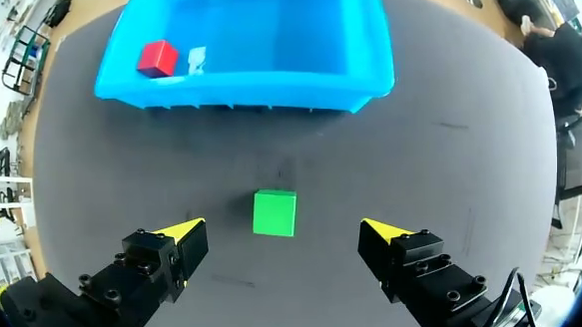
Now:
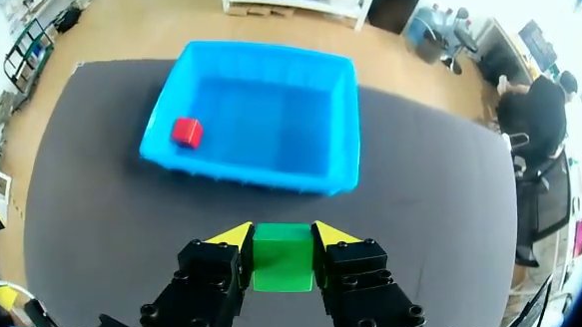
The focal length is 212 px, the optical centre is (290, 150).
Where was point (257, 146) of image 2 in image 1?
[247, 57]
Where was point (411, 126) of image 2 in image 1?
[446, 33]
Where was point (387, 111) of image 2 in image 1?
[414, 13]
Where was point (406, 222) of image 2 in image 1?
[453, 153]
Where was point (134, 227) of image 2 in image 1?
[117, 187]
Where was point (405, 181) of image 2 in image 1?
[448, 99]
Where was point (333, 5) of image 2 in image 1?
out of view
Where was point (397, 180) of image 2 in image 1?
[439, 96]
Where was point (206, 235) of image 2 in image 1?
[192, 183]
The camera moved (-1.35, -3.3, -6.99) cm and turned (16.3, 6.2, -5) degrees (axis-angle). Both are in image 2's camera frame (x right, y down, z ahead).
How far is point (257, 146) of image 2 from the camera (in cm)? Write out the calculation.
Same point in image 1: (247, 57)
Lens distortion: too large to triangulate
Depth: about 27.0 cm
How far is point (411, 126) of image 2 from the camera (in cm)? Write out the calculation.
Same point in image 1: (446, 33)
Lens distortion: too large to triangulate
Depth: about 30.8 cm
